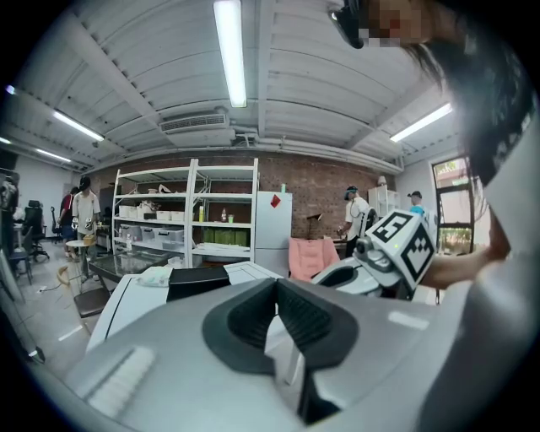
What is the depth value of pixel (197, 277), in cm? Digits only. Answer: 46.3
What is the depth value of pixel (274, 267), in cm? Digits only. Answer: 187.0
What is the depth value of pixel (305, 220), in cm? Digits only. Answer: 255.2
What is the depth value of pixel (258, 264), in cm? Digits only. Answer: 185.0
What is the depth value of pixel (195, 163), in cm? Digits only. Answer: 174.9
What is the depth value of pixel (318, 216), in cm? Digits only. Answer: 233.2
